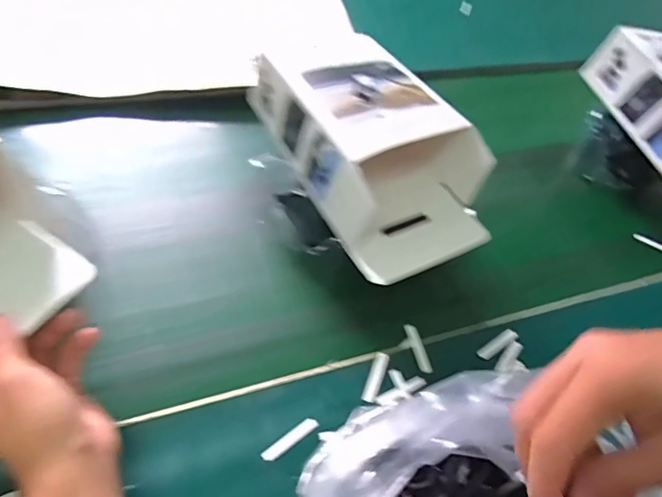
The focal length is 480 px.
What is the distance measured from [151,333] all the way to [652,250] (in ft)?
1.909

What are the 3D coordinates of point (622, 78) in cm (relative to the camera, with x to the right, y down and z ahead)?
(35.6, -20.7, 56.9)

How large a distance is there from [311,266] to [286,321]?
6.1 centimetres

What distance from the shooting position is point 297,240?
48.6cm

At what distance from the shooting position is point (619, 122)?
0.578 metres

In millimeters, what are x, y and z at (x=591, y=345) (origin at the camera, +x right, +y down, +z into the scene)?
(120, 45, 215)

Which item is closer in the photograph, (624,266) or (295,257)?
(295,257)

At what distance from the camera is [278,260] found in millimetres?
492

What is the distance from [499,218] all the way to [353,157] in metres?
0.534

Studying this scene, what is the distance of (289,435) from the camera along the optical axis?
1.233ft

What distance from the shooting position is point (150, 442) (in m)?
0.351

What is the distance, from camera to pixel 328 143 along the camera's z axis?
1.344ft

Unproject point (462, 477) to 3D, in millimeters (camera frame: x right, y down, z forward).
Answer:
(92, 160, 331)

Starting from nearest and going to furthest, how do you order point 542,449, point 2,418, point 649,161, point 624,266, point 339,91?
point 542,449, point 2,418, point 339,91, point 649,161, point 624,266

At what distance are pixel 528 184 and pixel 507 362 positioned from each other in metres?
0.445

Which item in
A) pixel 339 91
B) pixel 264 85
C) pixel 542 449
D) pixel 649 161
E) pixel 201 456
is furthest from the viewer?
pixel 649 161

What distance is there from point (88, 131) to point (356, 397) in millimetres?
418

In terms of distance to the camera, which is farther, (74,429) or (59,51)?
(59,51)

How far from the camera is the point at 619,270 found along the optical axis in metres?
0.632

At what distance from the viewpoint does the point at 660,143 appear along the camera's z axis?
0.539 metres

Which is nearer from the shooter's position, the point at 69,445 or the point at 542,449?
the point at 542,449

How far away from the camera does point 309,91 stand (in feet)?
1.429

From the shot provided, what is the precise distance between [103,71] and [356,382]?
19.52 inches
